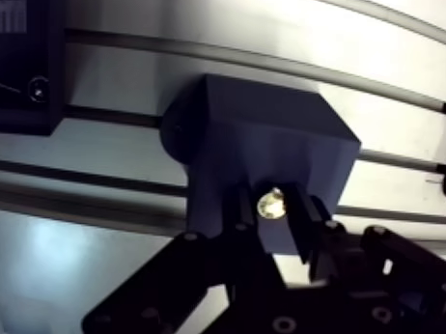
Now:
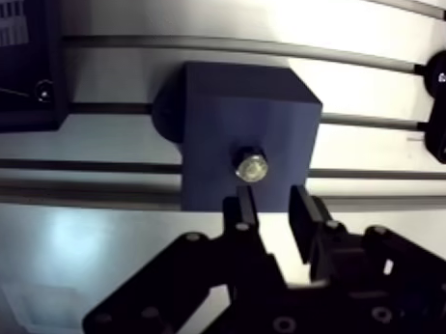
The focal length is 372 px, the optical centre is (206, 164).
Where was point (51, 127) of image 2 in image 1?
[43, 132]
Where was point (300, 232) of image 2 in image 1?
on the gripper
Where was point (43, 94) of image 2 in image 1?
[37, 92]
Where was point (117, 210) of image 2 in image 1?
[108, 229]
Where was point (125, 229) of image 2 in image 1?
[112, 249]
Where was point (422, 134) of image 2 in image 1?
[441, 177]
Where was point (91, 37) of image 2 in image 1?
[98, 33]
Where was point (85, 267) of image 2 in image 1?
[66, 284]
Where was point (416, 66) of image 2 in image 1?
[445, 104]
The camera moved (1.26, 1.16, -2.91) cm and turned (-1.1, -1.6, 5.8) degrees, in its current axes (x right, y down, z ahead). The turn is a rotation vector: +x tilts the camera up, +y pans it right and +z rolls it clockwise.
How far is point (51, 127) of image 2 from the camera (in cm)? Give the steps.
In image 1: (43, 132)
Lens distortion: too large to triangulate
Estimated depth ≈ 23.1 cm
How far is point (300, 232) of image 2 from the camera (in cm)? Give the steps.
In image 1: it moves with the camera, so can't triangulate
Estimated depth ≈ 15.5 cm
